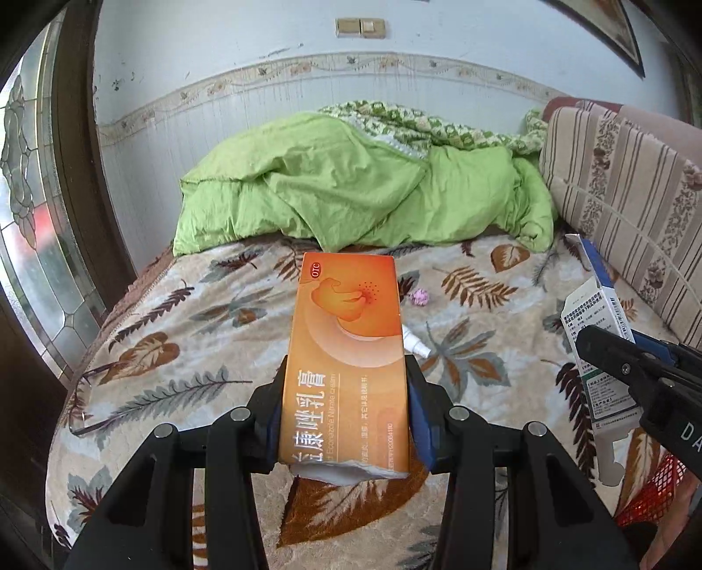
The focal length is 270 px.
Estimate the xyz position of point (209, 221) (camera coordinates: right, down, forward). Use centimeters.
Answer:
(-35.4, -17.8, 60.1)

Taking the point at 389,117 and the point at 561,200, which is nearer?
the point at 561,200

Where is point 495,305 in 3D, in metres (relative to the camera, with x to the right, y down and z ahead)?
(0.250, 0.024, 0.417)

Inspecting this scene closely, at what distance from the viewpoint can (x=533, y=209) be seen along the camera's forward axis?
582 mm

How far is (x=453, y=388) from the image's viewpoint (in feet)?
0.975

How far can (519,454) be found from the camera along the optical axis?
0.197 ft

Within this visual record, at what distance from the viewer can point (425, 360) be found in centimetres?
34.0

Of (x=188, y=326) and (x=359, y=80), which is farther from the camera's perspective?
(x=359, y=80)

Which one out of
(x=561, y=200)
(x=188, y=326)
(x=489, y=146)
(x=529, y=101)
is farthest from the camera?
(x=529, y=101)

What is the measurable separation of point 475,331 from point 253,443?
0.374 metres

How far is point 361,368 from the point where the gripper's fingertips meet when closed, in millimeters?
32

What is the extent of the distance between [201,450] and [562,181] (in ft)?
2.862

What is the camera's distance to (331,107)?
2.306 ft

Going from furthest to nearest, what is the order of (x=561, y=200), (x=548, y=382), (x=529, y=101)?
1. (x=529, y=101)
2. (x=561, y=200)
3. (x=548, y=382)

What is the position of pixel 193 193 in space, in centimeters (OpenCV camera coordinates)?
(-45.4, -28.7, 65.2)

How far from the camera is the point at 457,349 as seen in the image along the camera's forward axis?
13.77 inches

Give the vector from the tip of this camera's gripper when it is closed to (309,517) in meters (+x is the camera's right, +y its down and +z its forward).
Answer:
(-0.036, 0.165, 0.044)

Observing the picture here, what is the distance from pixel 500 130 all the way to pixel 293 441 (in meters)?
1.201

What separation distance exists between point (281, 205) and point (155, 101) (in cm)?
76.9

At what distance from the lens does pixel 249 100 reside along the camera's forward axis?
693 mm

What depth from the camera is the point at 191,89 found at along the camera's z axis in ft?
2.033

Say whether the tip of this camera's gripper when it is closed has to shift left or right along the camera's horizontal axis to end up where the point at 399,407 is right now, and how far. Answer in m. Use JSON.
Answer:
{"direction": "right", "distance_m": 0.018}

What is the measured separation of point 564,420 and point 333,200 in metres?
0.568

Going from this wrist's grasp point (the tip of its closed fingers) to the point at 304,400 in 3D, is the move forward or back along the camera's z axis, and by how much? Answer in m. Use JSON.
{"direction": "back", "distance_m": 0.042}

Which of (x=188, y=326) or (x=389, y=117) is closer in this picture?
(x=188, y=326)

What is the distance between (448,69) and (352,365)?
1.088 meters

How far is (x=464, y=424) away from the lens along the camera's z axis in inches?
2.80
